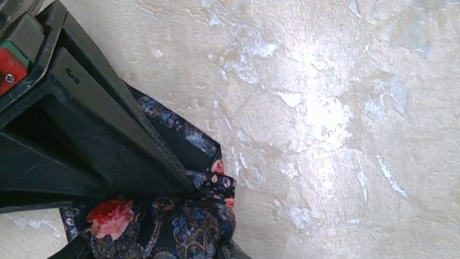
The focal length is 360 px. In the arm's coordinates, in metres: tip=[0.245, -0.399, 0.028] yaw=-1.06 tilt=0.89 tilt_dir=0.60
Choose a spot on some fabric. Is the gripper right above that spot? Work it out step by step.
Fabric: at (154, 238)
Going straight down, the gripper lands at: (160, 229)
Offset right in the image ≈ 0.002 m
Offset up in the image ≈ 0.000 m
Image right, in the arm's axes = (cos(yaw), sin(yaw)) = (cos(-1.06), sin(-1.06)) = (0.489, -0.872)
Image up, in the arm's axes = (-sin(yaw), cos(yaw)) = (0.872, 0.489)
Move = offset right × image right + offset up × image up = 0.002 × (0.489, -0.872) + 0.000 × (0.872, 0.489) = (0.001, -0.002) m
Goal = tip + move = (0.245, -0.399) + (0.001, -0.002) = (0.246, -0.401) m
Distance to move = √(0.001² + (-0.002)²) = 0.002 m
Lined up (within 0.02 m)? 0.002 < 0.02, so yes
